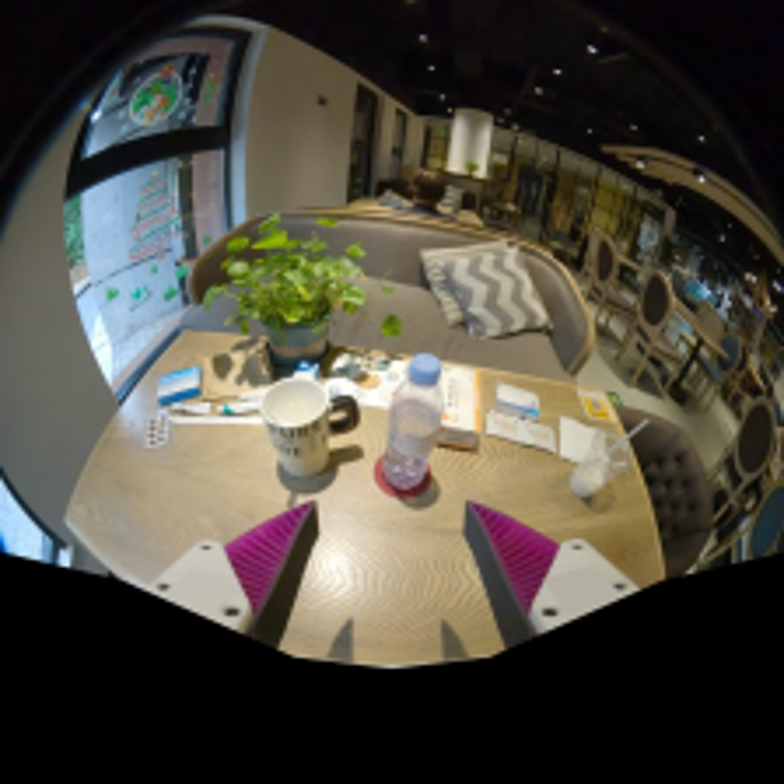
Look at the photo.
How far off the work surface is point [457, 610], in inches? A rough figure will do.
0
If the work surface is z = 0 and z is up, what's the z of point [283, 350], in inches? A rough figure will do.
2
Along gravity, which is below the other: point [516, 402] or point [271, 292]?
point [516, 402]
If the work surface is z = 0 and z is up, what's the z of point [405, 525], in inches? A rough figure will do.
0
